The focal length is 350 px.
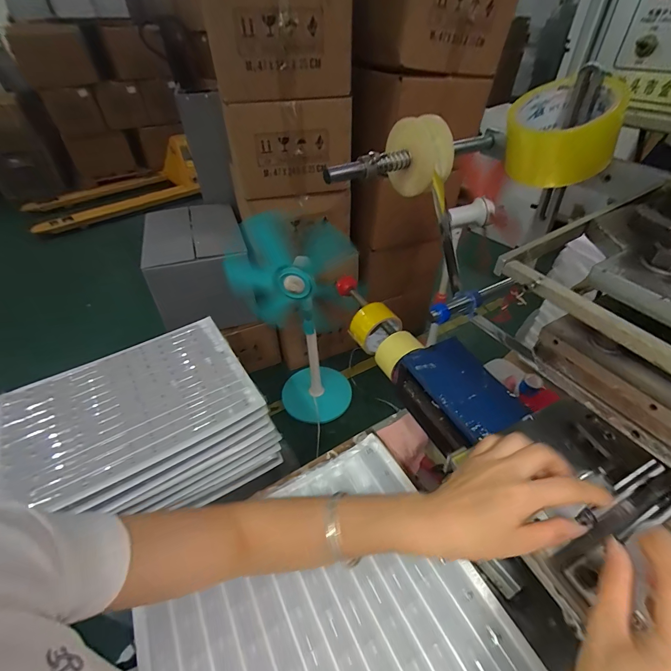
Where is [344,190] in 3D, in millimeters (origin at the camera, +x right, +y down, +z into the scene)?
(27, -459, 1093)

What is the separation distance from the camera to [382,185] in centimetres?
107.3

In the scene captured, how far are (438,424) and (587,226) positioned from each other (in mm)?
309

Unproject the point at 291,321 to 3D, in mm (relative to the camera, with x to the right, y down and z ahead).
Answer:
(-170, -52, 1322)

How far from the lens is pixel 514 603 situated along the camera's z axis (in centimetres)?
36.6

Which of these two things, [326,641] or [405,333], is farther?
[405,333]

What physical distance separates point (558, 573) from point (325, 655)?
0.233 m

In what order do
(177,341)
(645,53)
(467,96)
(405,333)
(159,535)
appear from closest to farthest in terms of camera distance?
(159,535)
(645,53)
(405,333)
(177,341)
(467,96)

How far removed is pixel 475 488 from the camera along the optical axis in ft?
0.894

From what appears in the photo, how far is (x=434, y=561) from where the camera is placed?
38.2 cm

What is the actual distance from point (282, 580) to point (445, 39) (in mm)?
1252

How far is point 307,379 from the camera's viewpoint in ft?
4.583

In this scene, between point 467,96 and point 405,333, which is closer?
point 405,333

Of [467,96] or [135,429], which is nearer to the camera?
[135,429]

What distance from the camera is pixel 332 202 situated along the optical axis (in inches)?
44.05

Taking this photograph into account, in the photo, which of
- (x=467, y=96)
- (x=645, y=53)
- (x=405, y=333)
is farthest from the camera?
(x=467, y=96)

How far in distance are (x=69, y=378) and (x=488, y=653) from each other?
884 millimetres

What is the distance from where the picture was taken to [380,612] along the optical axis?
0.362 m

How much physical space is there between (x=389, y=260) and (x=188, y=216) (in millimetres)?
828

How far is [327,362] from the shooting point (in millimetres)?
1562

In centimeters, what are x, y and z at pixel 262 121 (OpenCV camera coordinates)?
(-20.7, -60.4, 97.6)

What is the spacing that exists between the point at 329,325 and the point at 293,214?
0.455 metres

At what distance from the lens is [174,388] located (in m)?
0.738
